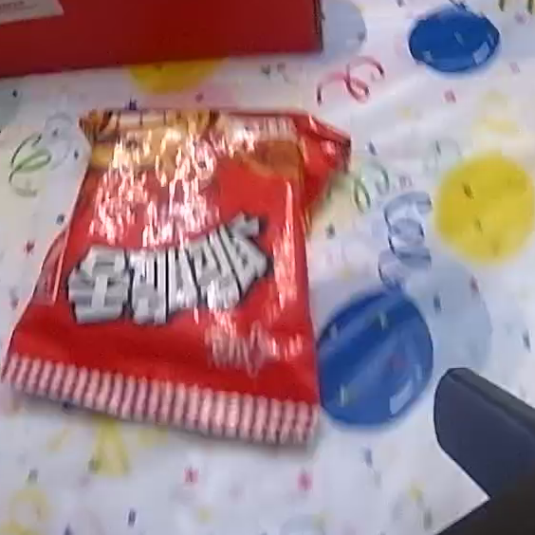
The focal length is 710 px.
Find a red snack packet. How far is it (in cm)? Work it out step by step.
Location: (168, 310)
Edge pixels: (156, 423), (195, 111)
Size in pixels = √((195 − 156)² + (423 − 111)²) = 314 px
Actual size ≈ 10.2 cm
Distance = focal length × actual size ÷ size in pixels = 710 × 10.2 ÷ 314 = 23.1 cm
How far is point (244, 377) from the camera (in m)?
0.20
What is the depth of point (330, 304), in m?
0.23
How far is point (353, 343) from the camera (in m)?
0.22
